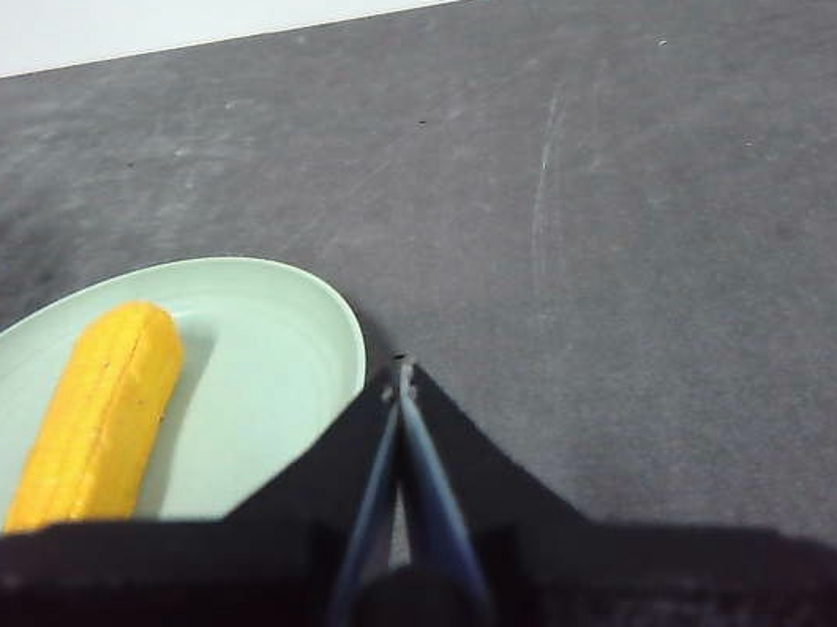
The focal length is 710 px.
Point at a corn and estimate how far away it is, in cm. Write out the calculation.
Position in the image: (101, 414)
Edges: (48, 406), (152, 445)
Size in the image = sqrt((152 - 48)^2 + (445 - 406)^2) = 111 px
Real size: about 4.0 cm
Depth = focal length * real size / size in the image = 710 * 4.0 / 111 = 25.6 cm
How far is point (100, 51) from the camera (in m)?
0.782
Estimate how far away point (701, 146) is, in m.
0.410
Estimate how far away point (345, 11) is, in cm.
74.6
